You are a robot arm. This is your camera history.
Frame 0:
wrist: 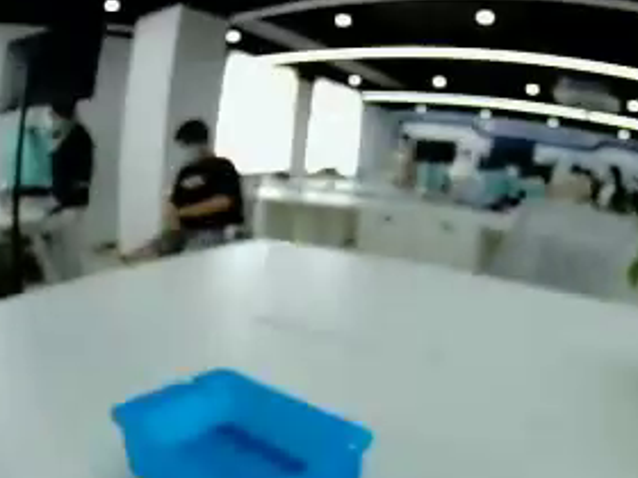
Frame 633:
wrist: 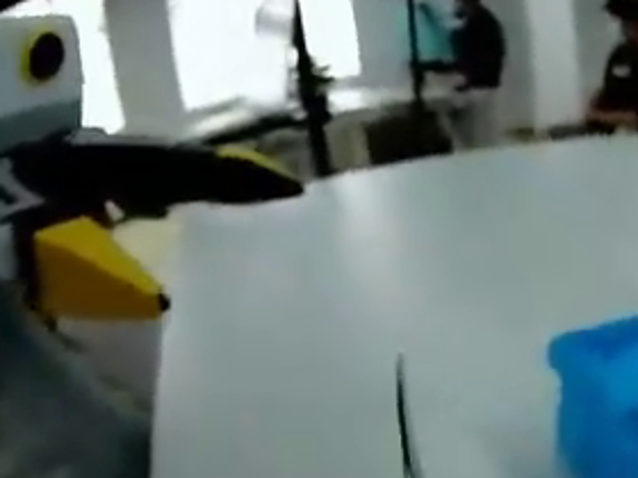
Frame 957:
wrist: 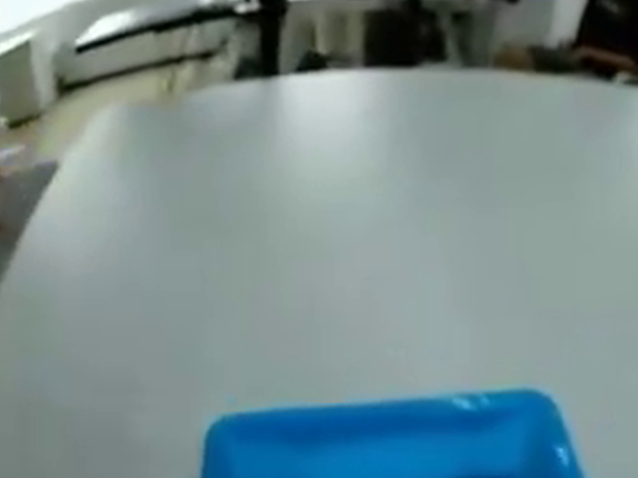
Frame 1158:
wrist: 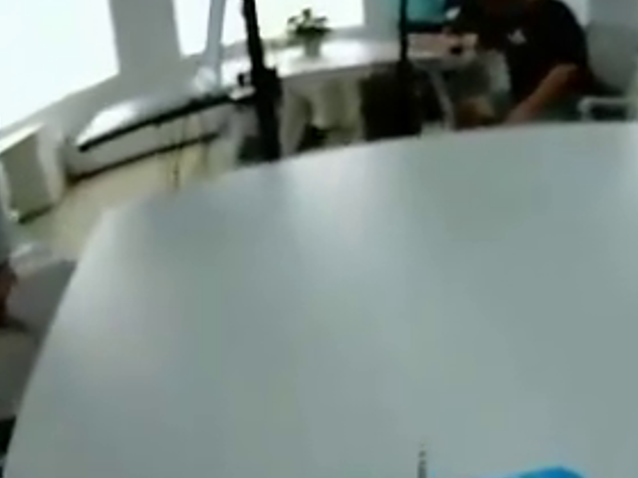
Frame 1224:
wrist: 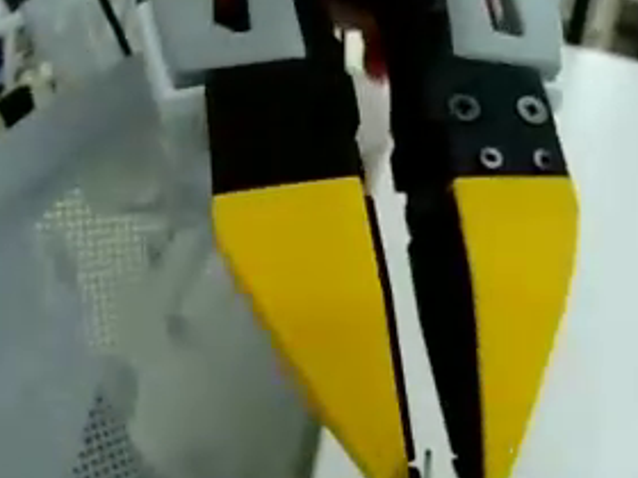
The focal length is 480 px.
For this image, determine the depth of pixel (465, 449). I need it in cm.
About 7cm.
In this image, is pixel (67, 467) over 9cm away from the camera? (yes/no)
Yes.
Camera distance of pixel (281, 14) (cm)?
About 8cm.
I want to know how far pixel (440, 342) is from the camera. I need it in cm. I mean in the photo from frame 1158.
About 31cm.
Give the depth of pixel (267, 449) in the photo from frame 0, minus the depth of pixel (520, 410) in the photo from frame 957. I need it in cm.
20cm.
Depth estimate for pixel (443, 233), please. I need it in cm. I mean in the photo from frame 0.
About 280cm.
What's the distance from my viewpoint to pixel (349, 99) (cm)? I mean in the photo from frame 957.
About 60cm.
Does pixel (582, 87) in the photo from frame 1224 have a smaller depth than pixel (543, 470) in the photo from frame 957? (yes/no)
No.
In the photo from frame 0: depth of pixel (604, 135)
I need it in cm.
About 435cm.
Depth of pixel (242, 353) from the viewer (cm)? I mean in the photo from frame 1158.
About 33cm.
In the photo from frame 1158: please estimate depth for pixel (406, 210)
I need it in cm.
About 50cm.
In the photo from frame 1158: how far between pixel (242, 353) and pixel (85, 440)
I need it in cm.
About 13cm.
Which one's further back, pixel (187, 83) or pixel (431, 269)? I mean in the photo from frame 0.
Pixel (187, 83).
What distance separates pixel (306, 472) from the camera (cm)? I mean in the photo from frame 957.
About 17cm.
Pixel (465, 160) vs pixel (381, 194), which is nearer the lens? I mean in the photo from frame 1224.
Pixel (465, 160).
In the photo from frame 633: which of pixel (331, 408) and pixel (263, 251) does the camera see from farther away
Pixel (263, 251).
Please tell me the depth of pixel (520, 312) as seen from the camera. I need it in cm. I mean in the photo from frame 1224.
About 7cm.
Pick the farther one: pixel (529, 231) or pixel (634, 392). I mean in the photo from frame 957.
Pixel (529, 231).
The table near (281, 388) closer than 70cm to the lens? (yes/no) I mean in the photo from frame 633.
Yes.
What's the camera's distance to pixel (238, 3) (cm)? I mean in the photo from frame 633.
About 389cm.
